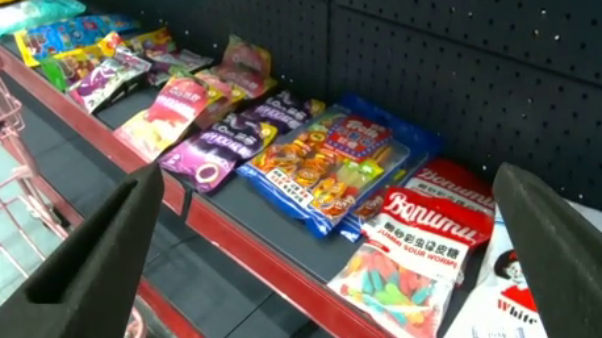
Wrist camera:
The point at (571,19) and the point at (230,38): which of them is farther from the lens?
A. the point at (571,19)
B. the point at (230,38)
B
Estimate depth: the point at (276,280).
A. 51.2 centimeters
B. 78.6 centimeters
A
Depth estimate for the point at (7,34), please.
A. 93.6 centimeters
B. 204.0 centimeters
A
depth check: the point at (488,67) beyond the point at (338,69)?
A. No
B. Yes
A
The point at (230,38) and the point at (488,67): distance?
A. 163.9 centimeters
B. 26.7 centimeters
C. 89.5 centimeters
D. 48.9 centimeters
D
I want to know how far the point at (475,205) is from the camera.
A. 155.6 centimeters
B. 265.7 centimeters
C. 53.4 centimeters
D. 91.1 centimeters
C
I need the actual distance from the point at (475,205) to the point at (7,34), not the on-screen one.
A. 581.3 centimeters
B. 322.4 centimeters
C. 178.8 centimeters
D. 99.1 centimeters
D
